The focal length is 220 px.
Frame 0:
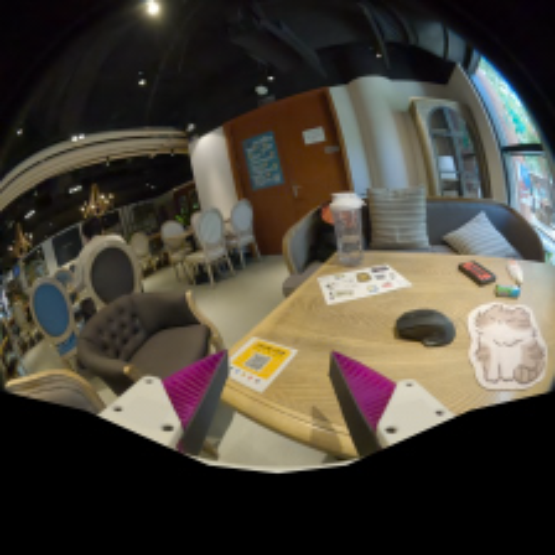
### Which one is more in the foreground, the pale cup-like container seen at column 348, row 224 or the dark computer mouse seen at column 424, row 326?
dark computer mouse

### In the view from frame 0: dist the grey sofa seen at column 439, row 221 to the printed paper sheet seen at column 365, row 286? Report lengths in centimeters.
118.2

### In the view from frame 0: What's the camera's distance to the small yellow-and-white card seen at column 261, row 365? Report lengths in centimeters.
34.1

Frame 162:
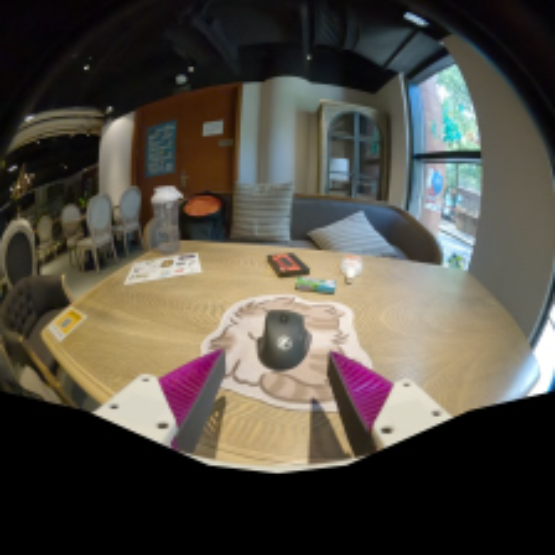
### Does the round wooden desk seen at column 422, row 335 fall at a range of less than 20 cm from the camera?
No

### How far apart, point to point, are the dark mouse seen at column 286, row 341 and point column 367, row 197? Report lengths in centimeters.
262.4

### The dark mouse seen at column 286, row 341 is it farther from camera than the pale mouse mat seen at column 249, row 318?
No

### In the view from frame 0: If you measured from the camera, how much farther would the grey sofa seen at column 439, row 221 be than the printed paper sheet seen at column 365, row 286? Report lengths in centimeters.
64.1

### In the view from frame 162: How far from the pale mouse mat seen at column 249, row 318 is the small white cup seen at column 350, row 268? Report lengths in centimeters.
29.7

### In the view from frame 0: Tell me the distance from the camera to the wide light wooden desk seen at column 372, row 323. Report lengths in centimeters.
37.5

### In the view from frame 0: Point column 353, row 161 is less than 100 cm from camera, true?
No

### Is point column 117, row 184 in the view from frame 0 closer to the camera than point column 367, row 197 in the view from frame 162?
No

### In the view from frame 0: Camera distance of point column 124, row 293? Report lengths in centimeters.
133.4

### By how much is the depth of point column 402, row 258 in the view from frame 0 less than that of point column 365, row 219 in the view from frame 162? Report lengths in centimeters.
83.4

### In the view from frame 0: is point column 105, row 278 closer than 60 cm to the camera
No

